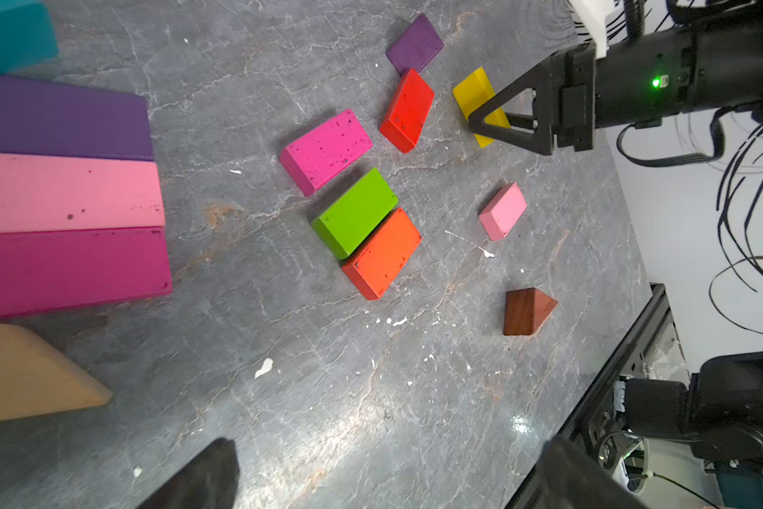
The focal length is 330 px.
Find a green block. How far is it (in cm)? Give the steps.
Location: (355, 214)
Edges: (342, 196), (372, 230)
Apparent span = sqrt((372 - 342)^2 + (230 - 196)^2) = 45 px
Real span ≈ 2.9 cm
Distance = focal length * real span / apparent span = 330 * 2.9 / 45 = 21.3 cm
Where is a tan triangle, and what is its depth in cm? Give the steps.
Location: (7, 376)
Edges: (5, 325), (19, 417)
Apparent span = sqrt((19 - 5)^2 + (417 - 325)^2) = 93 px
Real span ≈ 2.8 cm
Distance = focal length * real span / apparent span = 330 * 2.8 / 93 = 9.9 cm
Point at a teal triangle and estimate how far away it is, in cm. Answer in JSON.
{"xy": [14, 35], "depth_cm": 12.6}
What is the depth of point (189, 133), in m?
0.174
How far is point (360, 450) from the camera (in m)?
0.203
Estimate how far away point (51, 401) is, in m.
0.110
